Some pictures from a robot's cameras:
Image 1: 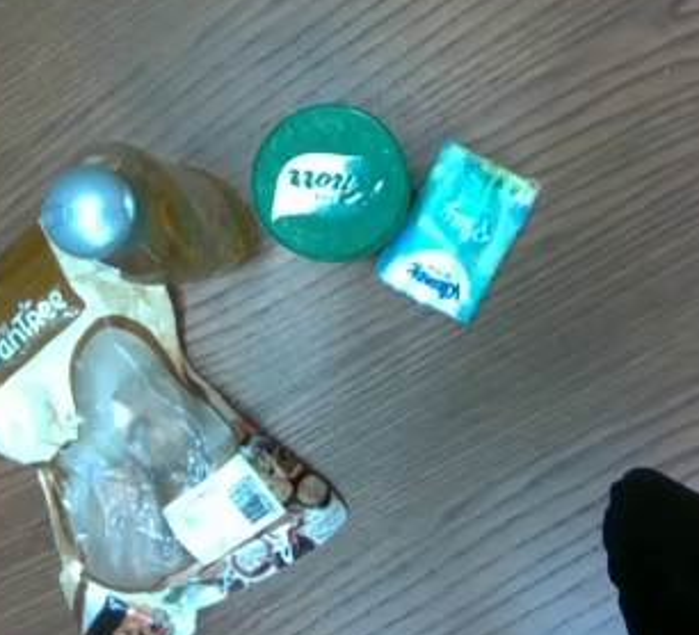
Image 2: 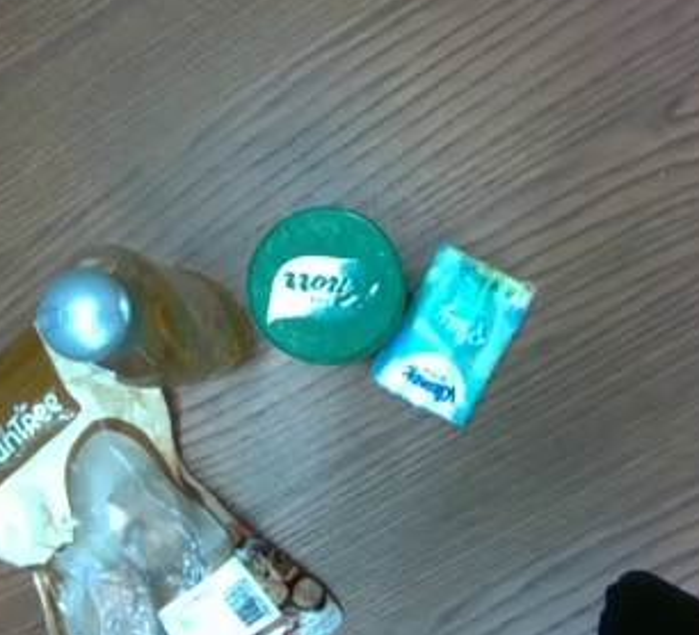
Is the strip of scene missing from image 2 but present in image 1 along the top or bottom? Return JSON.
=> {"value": "bottom"}
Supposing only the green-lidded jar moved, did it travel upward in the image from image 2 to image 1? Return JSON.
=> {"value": "yes"}
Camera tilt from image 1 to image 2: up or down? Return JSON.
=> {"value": "up"}
